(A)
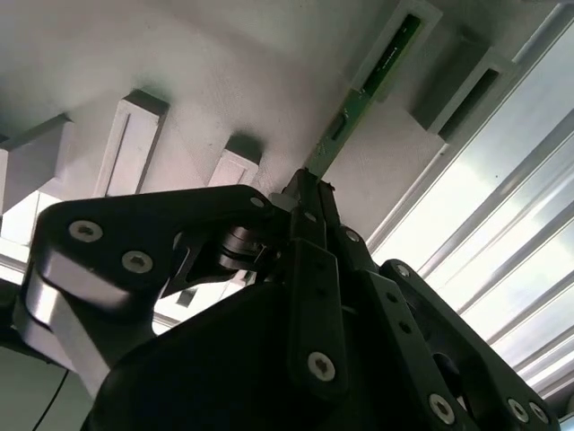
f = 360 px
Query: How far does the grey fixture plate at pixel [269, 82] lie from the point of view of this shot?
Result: 6.0 in
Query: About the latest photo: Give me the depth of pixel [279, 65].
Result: 5.9 in
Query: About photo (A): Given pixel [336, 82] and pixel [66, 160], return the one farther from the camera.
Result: Pixel [66, 160]
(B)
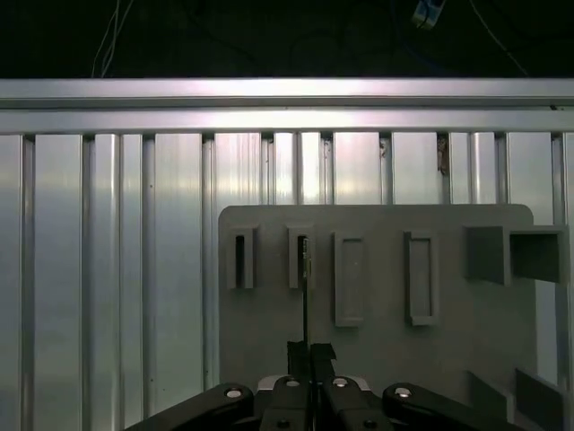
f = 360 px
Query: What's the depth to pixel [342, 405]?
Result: 3.9 in
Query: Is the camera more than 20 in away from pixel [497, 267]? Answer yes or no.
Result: No
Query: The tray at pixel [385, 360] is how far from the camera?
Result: 9.0 in
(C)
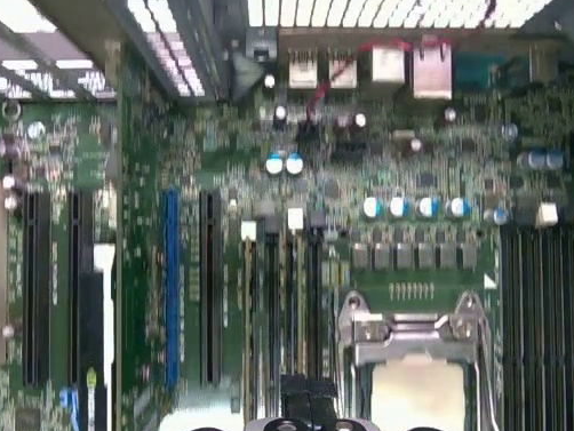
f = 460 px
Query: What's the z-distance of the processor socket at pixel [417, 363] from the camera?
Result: 8.3 in
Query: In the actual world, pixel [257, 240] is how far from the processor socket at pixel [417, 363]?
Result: 3.7 in
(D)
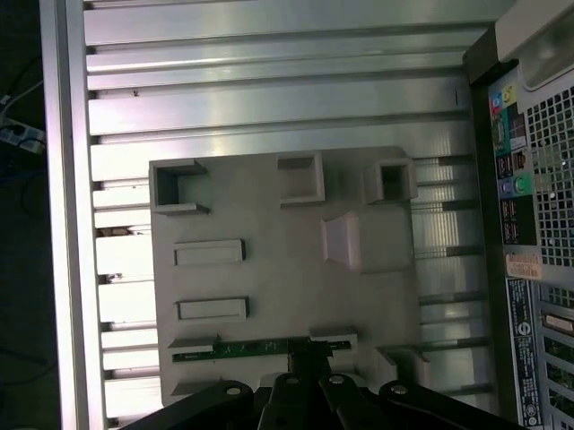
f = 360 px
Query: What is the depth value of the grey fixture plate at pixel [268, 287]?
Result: 11.5 in
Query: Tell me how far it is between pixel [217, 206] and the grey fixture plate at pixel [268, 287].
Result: 3.1 in
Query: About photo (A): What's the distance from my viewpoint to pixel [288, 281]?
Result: 3.4 in
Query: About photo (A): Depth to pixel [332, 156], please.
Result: 6.1 in
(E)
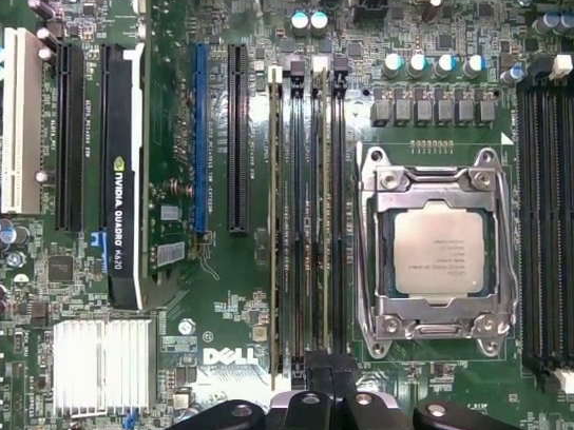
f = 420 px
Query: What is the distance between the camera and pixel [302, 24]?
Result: 7.8 in
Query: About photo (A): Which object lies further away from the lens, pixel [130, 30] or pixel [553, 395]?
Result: Pixel [553, 395]
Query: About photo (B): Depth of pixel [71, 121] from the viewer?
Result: 9.3 in
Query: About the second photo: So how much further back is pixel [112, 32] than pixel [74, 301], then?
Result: 32.8 in
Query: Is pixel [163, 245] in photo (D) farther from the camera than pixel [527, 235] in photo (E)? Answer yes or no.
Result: Yes
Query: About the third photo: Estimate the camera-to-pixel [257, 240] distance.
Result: 8.3 in
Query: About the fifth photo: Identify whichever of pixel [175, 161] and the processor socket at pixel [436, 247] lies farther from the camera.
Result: The processor socket at pixel [436, 247]
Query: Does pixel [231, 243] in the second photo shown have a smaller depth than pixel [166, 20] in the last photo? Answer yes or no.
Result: No
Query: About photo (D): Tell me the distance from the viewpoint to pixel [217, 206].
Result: 11.6 in
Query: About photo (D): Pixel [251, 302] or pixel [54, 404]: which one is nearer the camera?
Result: Pixel [251, 302]
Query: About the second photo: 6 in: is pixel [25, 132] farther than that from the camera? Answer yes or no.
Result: Yes
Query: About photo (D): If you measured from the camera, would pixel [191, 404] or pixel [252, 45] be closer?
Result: Pixel [191, 404]
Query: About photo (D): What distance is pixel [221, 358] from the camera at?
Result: 10.6 in
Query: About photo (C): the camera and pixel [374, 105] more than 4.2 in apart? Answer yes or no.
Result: Yes
